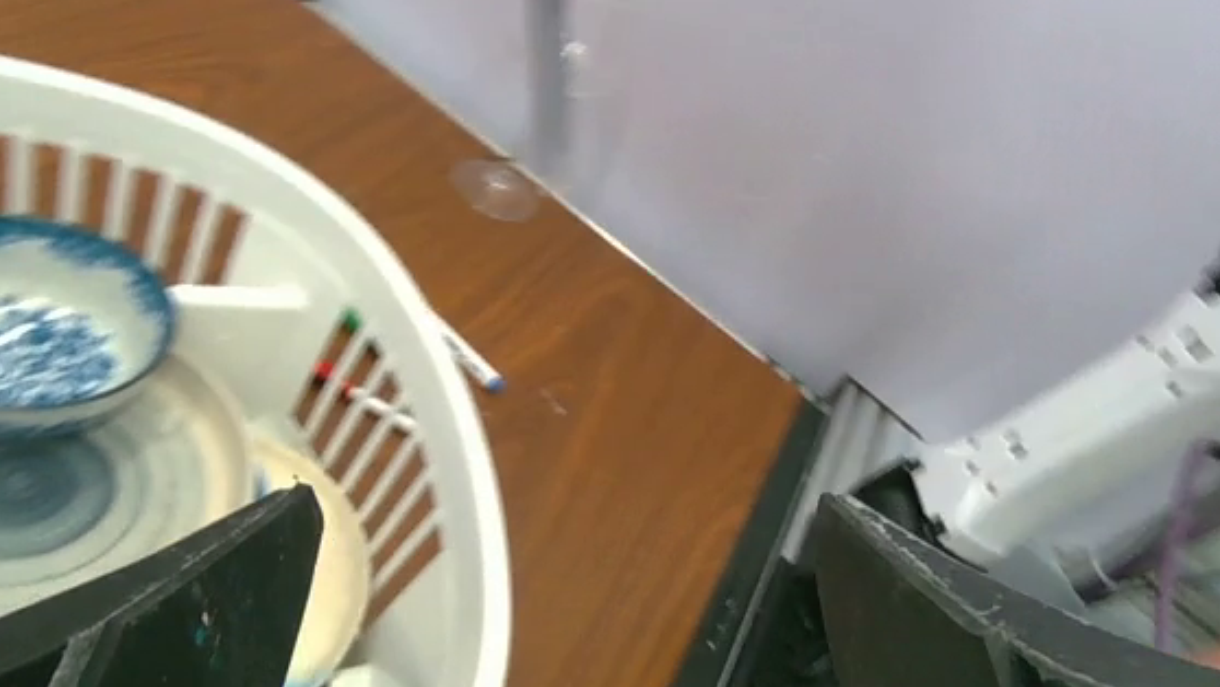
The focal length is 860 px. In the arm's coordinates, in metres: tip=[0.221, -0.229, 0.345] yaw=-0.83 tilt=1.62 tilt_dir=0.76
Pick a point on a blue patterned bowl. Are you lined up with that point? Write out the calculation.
Blue patterned bowl: at (33, 324)
Going straight down, the gripper lands: below the picture
Offset right in the picture ~ -0.170 m
Offset up in the picture ~ 0.215 m
Picture right, in the arm's axes = (cos(yaw), sin(yaw)) = (cos(-0.83), sin(-0.83)) = (0.675, -0.738)
Picture up, in the arm's axes = (-sin(yaw), cos(yaw)) = (0.738, 0.675)
Move = offset right * picture right + offset up * picture up = -0.170 * (0.675, -0.738) + 0.215 * (0.738, 0.675) = (0.044, 0.271) m
Target = tip + move = (0.221, -0.229) + (0.044, 0.271) = (0.265, 0.042) m
Distance to move = sqrt(0.044**2 + 0.271**2) = 0.275 m
Lined up (within 0.02 m)? 0.275 >= 0.02, so no
